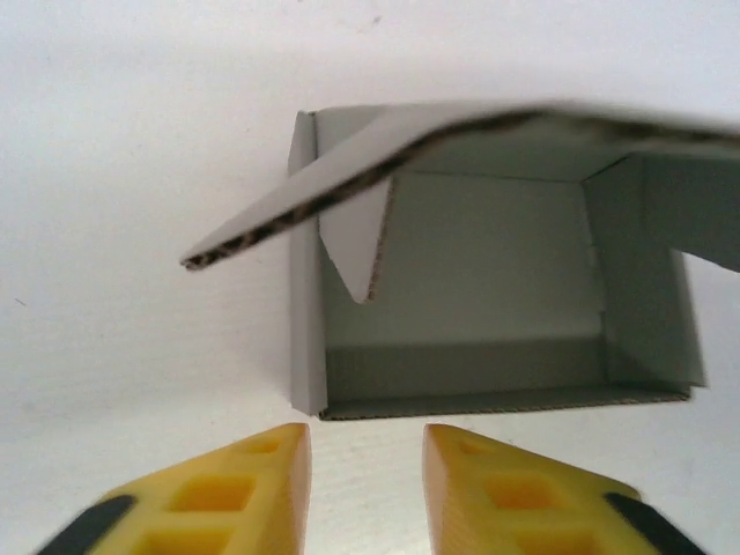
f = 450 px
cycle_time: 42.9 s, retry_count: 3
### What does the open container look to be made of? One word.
Cardboard

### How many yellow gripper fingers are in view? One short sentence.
There are two yellow gripper fingers in view.

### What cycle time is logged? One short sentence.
The logged cycle time is 42.9 s.

### Along the direction of approach, how far does the box at (463, 290) lie ahead of the tips? Roughly is fine. Answer in a sentence.
Measured along the approach axis, the fingertips are short of the box at (463, 290) by 0.11 m.

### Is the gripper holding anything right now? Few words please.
No, nothing between the fingers.

